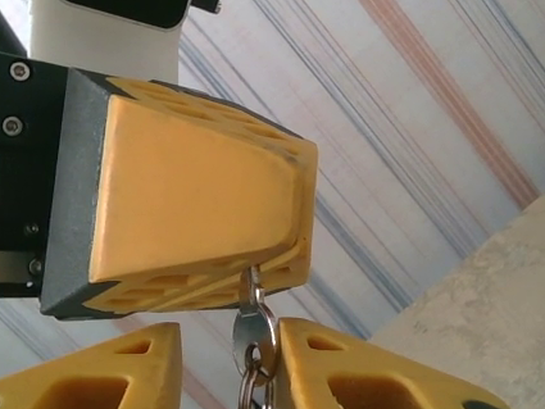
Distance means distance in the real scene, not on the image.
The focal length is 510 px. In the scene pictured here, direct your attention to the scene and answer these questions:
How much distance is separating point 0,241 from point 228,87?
522mm

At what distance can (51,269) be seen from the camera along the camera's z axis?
0.368 feet

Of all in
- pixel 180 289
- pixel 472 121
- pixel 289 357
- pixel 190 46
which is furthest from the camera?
pixel 472 121

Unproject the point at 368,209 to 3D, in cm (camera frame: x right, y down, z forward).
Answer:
(12.9, 0.6, 70.3)

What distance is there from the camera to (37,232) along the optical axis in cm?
13.7

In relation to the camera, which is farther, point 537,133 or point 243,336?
point 537,133

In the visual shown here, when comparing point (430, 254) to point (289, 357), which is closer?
point (289, 357)

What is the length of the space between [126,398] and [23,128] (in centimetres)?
9.0

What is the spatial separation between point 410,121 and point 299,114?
0.151 metres

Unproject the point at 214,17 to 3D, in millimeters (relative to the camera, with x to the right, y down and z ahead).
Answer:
(-71, -232, 606)

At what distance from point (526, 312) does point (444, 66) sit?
316 mm

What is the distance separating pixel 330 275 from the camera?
71.9cm

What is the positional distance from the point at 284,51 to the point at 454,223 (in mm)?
335

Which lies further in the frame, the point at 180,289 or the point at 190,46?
the point at 190,46

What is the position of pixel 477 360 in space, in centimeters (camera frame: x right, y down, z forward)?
(20.3, 15.4, 53.6)

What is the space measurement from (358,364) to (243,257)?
25 mm

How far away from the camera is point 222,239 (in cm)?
8.5

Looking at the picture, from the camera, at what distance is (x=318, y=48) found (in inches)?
25.05

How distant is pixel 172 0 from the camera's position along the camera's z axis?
0.489ft

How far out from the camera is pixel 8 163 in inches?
5.03

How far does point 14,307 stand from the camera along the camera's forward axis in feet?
2.094

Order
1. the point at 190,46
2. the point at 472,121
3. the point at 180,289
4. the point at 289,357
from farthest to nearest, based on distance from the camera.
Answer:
the point at 472,121
the point at 190,46
the point at 180,289
the point at 289,357

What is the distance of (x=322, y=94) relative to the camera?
65.3cm
